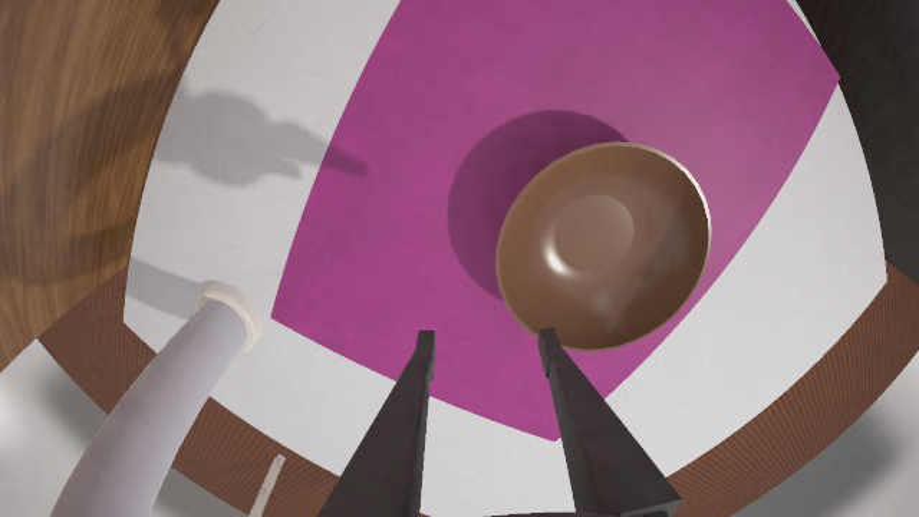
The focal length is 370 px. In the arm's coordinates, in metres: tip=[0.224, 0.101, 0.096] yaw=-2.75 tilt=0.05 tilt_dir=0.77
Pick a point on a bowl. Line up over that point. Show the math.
Bowl: at (603, 246)
Spot straight below the gripper: (485, 215)
Error right in the image: about 0.110 m
Error up in the image: about -0.026 m
Image right, in the arm's axes = (cos(yaw), sin(yaw)) = (cos(-2.75), sin(-2.75)) = (-0.924, -0.382)
Image up, in the arm's axes = (-sin(yaw), cos(yaw)) = (0.382, -0.924)
Move = error right * image right + error up * image up = 0.110 * (-0.924, -0.382) + (-0.026) * (0.382, -0.924) = (-0.112, -0.018) m
New position = tip + move = (0.224, 0.101) + (-0.112, -0.018) = (0.112, 0.083) m
Distance to move = sqrt((-0.112)^2 + (-0.018)^2) = 0.113 m
Lined up already (within 0.02 m)? 0.113 >= 0.02, so no
